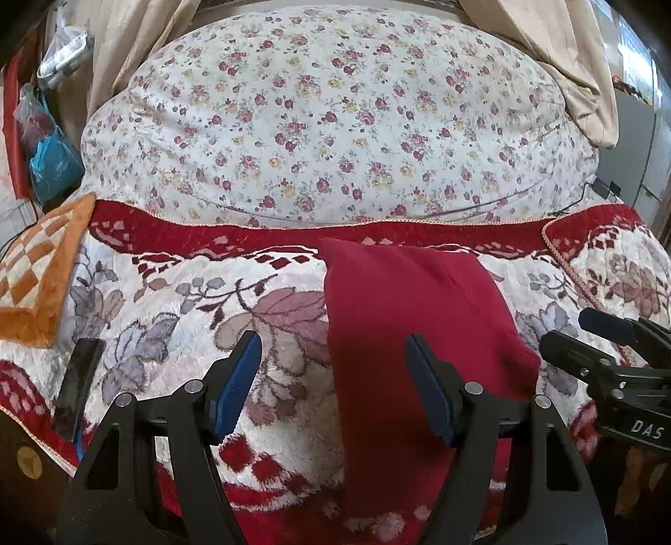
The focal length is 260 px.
> From where this photo was taken, how far away is the surface at x=201, y=271 in inches? Roughly is fine. Tell me briefly.
Looks like 14 inches.
> How far is the surface at x=140, y=251 away from the surface at x=261, y=327 in inches? Roughly is fine. Tell me briefly.
Just about 13 inches.
> How far is the surface at x=227, y=156 from where the picture was taken in inches? Roughly is fine. Tell me briefly.
18 inches or so.
> What depth does the camera see the surface at x=334, y=205 at in inches? Roughly is fine. Tell me briefly.
Approximately 19 inches.
> Distance from camera: which is greater, the surface at x=188, y=468 or the surface at x=261, y=327? Tell me briefly.
The surface at x=261, y=327 is further.
> Quick one: the surface at x=140, y=251 or the surface at x=240, y=278, which is farther out from the camera? Tell me briefly.
Probably the surface at x=140, y=251.
